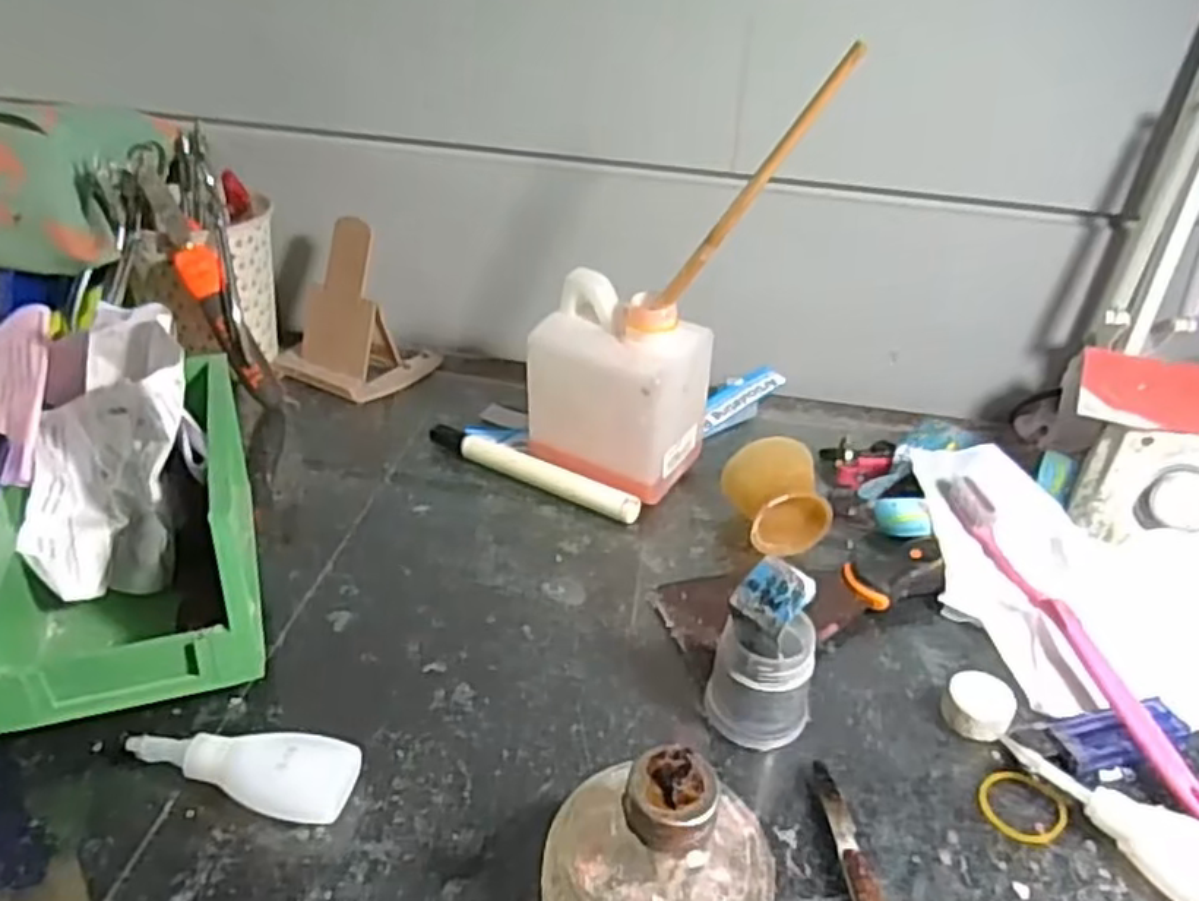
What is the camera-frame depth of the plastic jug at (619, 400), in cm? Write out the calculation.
Edge pixels: (525, 346), (704, 423)
Actual span across the line of sight ≈ 11.3 cm
Apparent span = √((704 - 525)² + (423 - 346)²) = 195 px
Focal length ≈ 910 px
Distance = focal length × actual span / apparent span = 910 × 11.3 / 195 = 52.7 cm
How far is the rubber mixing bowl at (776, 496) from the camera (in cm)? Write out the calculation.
Edge pixels: (753, 440), (796, 555)
Actual span across the line of sight ≈ 6.8 cm
Apparent span = √((796 - 753)² + (555 - 440)²) = 123 px
Distance = focal length × actual span / apparent span = 910 × 6.8 / 123 = 50.3 cm
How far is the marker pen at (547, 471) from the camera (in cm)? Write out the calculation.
Edge pixels: (431, 430), (639, 515)
Actual span across the line of sight ≈ 13.4 cm
Apparent span = √((639 - 431)² + (515 - 430)²) = 225 px
Distance = focal length × actual span / apparent span = 910 × 13.4 / 225 = 54.2 cm
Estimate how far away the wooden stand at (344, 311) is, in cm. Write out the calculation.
Edge pixels: (366, 222), (296, 381)
Actual span across the line of sight ≈ 11.9 cm
Apparent span = √((366 - 296)² + (381 - 222)²) = 174 px
Distance = focal length × actual span / apparent span = 910 × 11.9 / 174 = 62.2 cm
